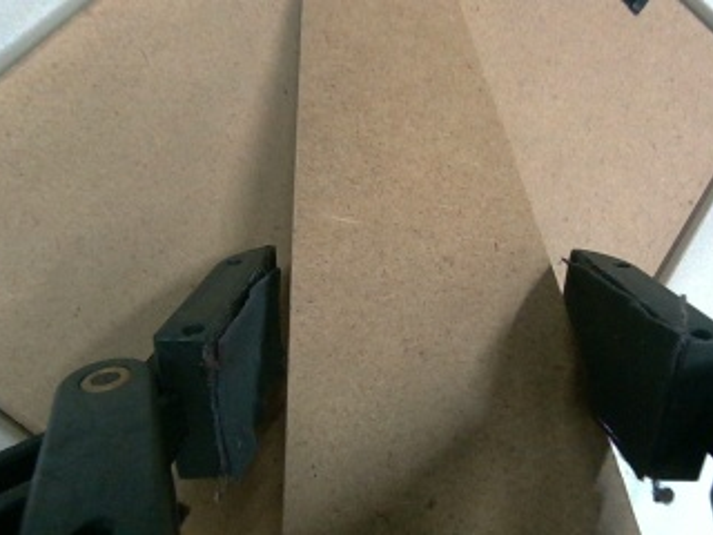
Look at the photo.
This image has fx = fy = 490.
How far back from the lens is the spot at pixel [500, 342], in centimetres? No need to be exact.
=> 8 cm
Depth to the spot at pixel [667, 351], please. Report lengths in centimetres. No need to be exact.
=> 7 cm
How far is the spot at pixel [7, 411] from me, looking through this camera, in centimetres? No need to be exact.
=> 10 cm
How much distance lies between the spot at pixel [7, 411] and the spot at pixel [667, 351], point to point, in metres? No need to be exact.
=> 0.12 m
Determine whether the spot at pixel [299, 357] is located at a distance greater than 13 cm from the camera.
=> nope
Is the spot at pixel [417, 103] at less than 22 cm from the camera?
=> yep
